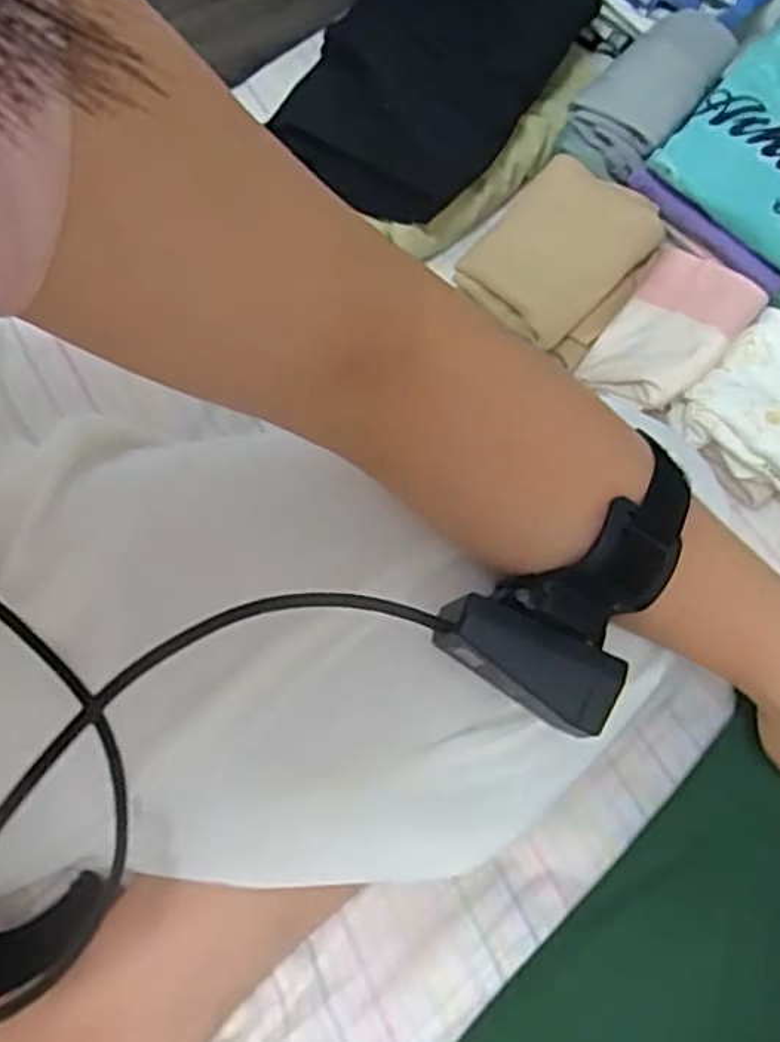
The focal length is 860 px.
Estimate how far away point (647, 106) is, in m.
0.543
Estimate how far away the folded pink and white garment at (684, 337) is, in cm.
48.9
